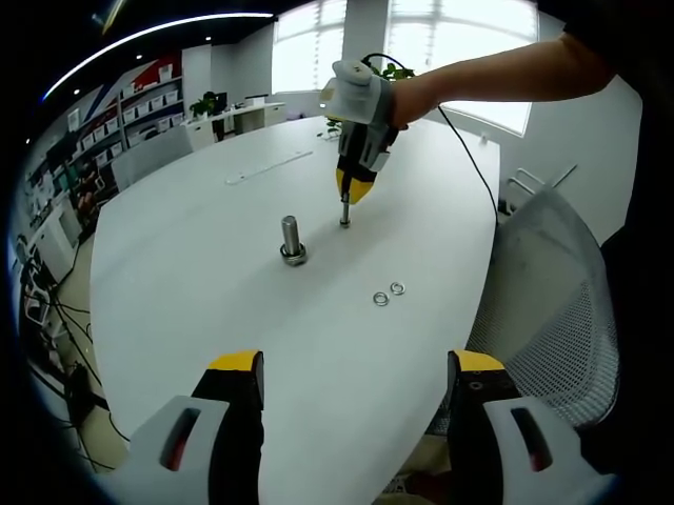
### State how much farther from the camera point (251, 91) is than point (315, 440). Report lengths in centimeters. Leave out the unit.
315.0

### Give the 3D distance separating point (293, 336) and point (283, 148). Report lengths in centimeters. Leave out the unit.
68.4

### What is the true 3D distance from point (278, 378) to point (311, 153)? Report lengths in centimeters. Leave out the unit.
66.4

### Between point (315, 440) and point (418, 329), how far is it? Report lengths in centimeters. Leave out the unit.
16.0

